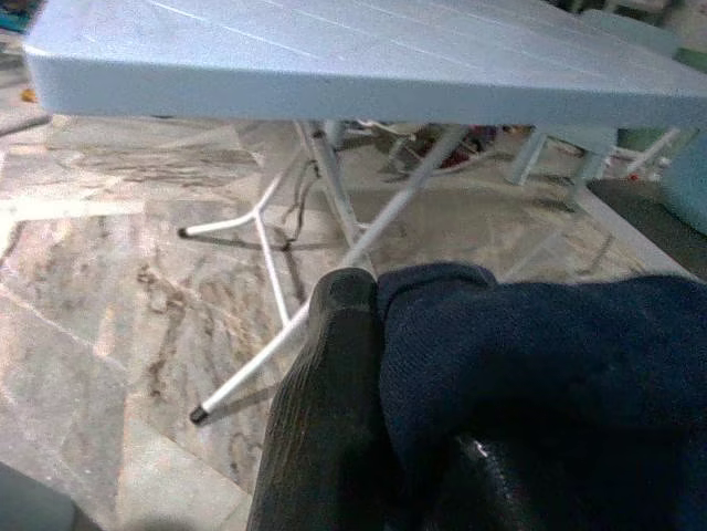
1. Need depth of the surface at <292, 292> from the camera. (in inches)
44.3 inches
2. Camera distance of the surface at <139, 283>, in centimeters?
105.6 centimeters
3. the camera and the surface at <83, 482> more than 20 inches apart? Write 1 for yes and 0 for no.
1
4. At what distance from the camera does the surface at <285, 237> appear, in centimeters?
125.8 centimeters
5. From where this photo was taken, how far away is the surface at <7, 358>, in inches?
34.2 inches
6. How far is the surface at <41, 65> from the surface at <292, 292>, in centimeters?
86.0 centimeters
